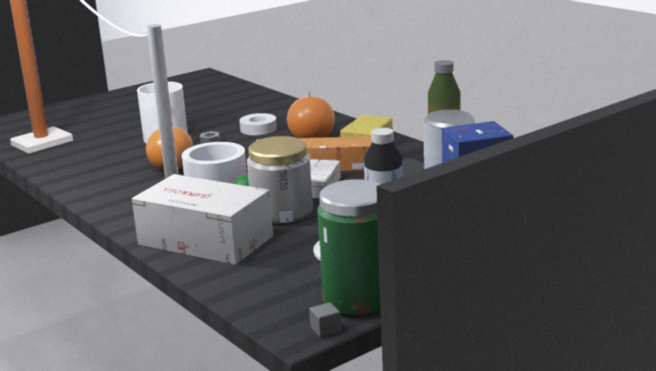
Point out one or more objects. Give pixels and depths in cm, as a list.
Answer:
- cube [325, 319]: 105.9 cm

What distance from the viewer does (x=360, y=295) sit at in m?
1.086

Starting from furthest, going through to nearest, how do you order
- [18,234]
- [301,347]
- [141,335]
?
[18,234] → [141,335] → [301,347]

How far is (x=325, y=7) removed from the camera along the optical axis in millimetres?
6626

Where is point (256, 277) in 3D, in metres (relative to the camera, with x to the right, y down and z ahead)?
(-0.089, 0.115, 1.205)

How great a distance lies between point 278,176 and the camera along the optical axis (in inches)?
51.84

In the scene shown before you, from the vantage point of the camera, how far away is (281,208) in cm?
133.4

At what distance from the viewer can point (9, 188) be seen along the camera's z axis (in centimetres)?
329.6

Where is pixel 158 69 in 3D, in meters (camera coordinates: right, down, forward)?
(-0.238, -0.162, 1.355)

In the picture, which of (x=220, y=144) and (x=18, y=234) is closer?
(x=220, y=144)

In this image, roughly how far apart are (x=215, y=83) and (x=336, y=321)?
3.501ft

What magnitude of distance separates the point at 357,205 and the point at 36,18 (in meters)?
2.432

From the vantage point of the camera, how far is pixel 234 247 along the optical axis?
1.232m

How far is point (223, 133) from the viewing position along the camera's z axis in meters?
1.734

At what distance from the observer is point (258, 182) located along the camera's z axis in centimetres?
133.0

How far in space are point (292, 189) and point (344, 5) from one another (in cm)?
548.4

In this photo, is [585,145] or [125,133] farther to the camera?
[125,133]

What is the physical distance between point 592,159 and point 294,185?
1.631ft
